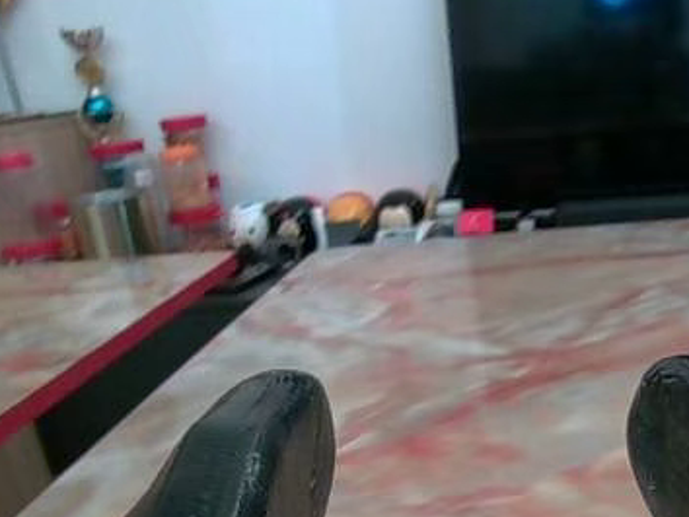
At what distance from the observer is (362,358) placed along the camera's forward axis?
0.576 meters

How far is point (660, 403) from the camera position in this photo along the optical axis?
9.2 centimetres

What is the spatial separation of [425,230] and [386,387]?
3.101ft

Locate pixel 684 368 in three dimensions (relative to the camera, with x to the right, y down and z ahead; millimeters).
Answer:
(39, 13, 88)

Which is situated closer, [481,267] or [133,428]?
[133,428]

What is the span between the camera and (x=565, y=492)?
0.356 m

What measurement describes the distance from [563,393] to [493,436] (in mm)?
65

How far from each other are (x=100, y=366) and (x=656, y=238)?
56.5cm

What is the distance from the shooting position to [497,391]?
479 mm

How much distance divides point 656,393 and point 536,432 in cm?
34.3

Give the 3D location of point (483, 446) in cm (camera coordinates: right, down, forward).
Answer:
(7.5, 10.1, 41.4)

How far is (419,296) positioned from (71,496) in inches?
14.15

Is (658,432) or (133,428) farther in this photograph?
(133,428)

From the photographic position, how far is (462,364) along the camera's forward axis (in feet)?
1.743

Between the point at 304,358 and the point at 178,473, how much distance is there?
1.724 feet

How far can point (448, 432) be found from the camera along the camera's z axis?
0.437 m

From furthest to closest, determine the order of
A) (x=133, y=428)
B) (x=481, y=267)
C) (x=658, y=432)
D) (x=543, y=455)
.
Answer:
1. (x=481, y=267)
2. (x=133, y=428)
3. (x=543, y=455)
4. (x=658, y=432)

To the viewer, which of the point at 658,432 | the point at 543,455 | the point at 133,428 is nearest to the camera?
the point at 658,432

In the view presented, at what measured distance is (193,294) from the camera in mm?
899

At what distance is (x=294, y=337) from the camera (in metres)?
0.649

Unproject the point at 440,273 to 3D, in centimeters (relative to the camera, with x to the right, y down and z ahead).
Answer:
(9.6, 1.6, 78.6)

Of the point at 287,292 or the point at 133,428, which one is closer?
the point at 133,428

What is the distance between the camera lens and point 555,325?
22.79 inches
